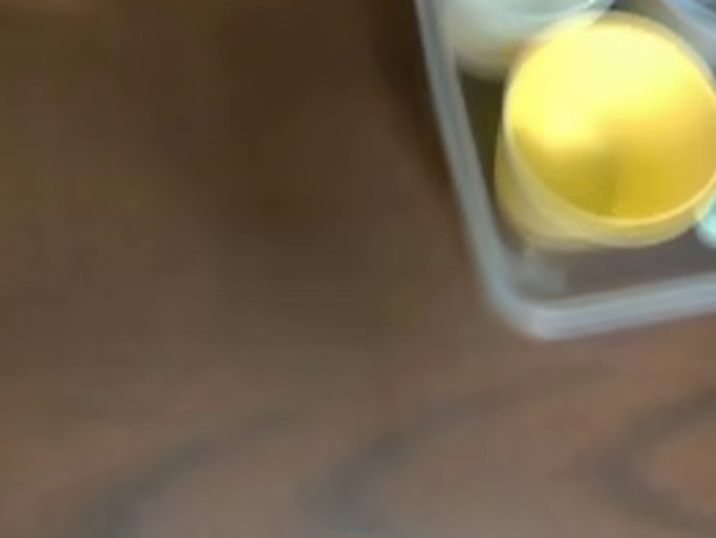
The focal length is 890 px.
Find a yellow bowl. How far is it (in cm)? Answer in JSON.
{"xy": [616, 143], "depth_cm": 33.4}
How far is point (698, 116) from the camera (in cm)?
30.8
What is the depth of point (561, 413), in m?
0.357
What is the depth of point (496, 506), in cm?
34.7
